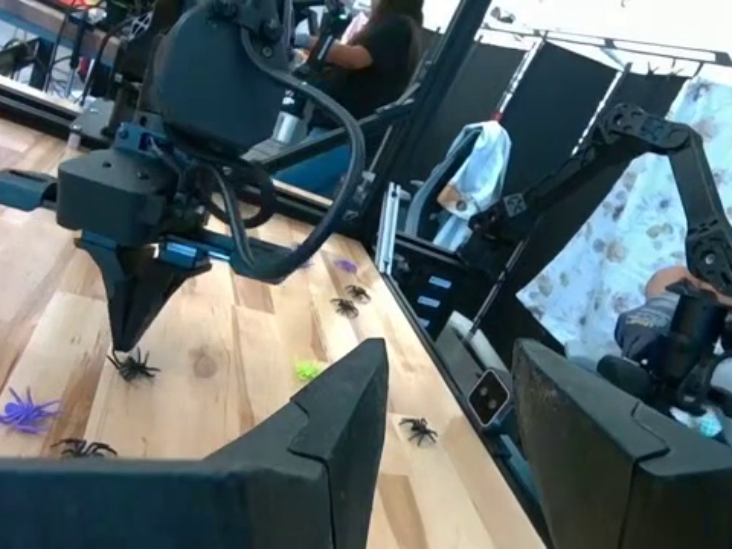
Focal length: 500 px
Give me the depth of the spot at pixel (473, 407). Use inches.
It's about 18.8 in away.
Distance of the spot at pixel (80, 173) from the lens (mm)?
Estimated at 265 mm.
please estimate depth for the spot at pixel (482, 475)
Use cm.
The spot at pixel (482, 475) sits about 41.0 cm away.
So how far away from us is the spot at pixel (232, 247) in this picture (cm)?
32.8 cm.
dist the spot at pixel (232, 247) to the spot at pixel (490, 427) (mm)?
It's about 290 mm.
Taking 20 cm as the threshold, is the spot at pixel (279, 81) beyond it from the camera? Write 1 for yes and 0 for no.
1
